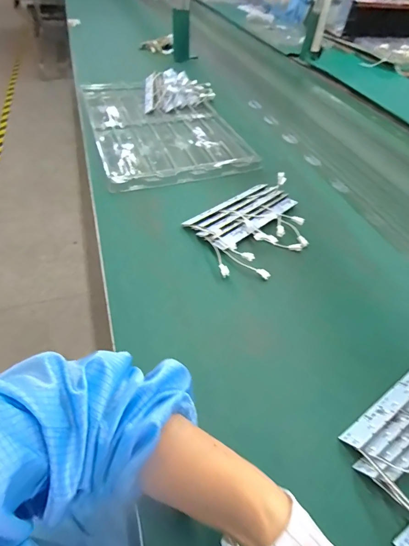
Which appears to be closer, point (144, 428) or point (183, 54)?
point (144, 428)

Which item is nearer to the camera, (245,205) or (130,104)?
(245,205)

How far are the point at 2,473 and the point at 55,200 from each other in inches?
64.77

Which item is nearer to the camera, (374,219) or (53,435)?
(53,435)

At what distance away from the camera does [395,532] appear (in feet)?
0.935

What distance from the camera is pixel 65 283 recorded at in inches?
53.00

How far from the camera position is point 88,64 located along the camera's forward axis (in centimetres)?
108.8

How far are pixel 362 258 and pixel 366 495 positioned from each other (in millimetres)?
337

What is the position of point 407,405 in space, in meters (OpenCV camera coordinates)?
(0.216, 0.141, 0.348)

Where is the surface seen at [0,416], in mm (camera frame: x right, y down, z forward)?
(-134, 94, 215)

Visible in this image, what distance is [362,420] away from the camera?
34.7cm

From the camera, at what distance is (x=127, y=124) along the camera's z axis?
787mm

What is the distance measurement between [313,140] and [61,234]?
4.148 feet

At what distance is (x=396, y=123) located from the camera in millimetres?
896

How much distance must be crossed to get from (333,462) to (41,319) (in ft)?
4.102

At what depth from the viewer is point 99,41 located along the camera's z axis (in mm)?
1273

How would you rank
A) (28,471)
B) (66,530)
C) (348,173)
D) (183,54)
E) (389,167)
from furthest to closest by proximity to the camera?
(183,54) → (389,167) → (348,173) → (66,530) → (28,471)

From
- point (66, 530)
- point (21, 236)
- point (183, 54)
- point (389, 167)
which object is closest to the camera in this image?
point (66, 530)

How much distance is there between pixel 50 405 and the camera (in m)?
0.242

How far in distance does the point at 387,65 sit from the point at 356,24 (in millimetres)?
336

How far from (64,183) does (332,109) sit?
1.287m

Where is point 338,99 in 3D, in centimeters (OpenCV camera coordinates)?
(41.4, -53.5, 101.1)

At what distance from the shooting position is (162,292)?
1.571 feet
